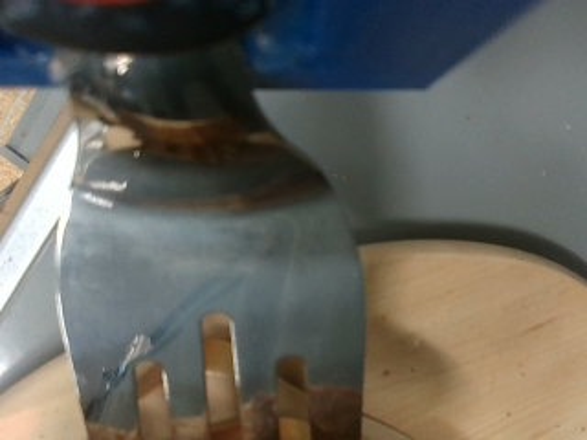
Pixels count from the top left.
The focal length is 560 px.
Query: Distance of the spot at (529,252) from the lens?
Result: The spot at (529,252) sits about 14.4 cm away.
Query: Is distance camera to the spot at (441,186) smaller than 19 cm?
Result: yes
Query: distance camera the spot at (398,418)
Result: The depth is 13.5 cm.
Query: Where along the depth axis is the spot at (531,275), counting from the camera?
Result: Approximately 12.6 cm.
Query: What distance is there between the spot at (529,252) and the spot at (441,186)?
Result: Estimated: 3.0 cm.
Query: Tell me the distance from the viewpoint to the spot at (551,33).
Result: About 12.7 cm.
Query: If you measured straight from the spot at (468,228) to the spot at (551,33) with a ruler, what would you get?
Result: Roughly 4.8 cm in a straight line.
